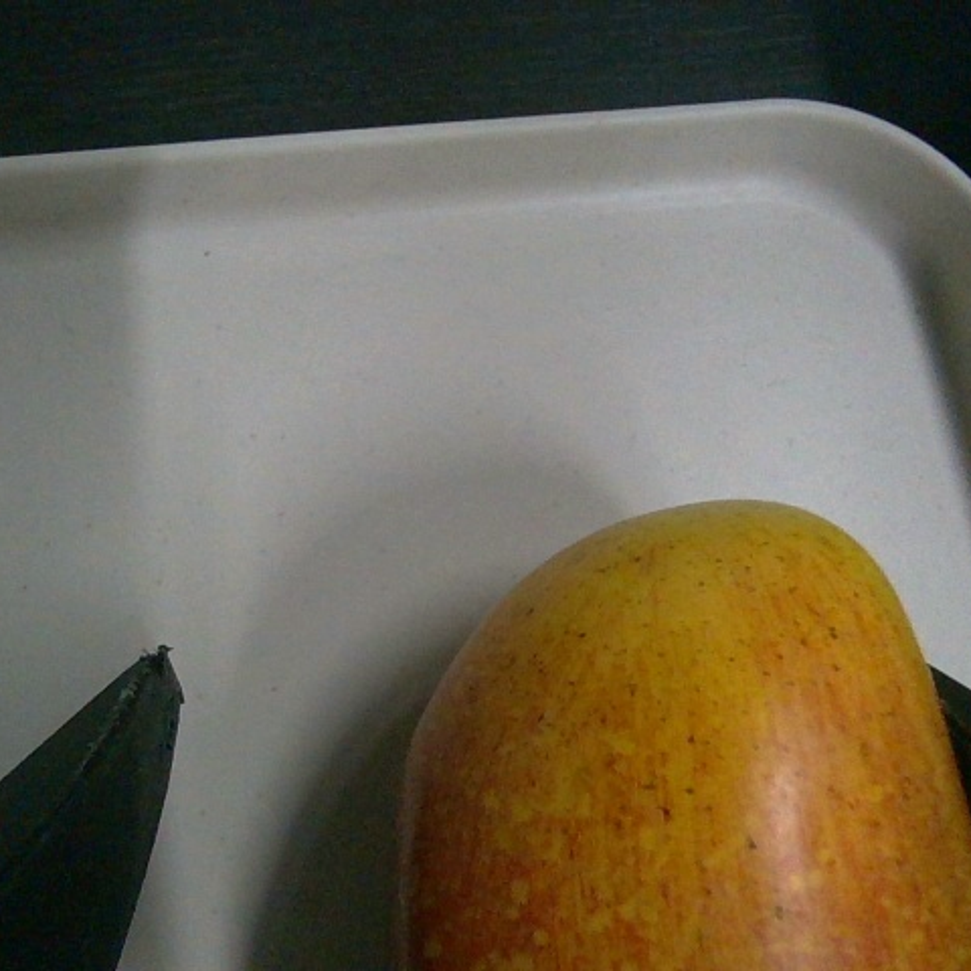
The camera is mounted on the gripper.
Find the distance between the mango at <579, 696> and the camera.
about 6.8cm
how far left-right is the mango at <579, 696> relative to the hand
right by 0.3cm
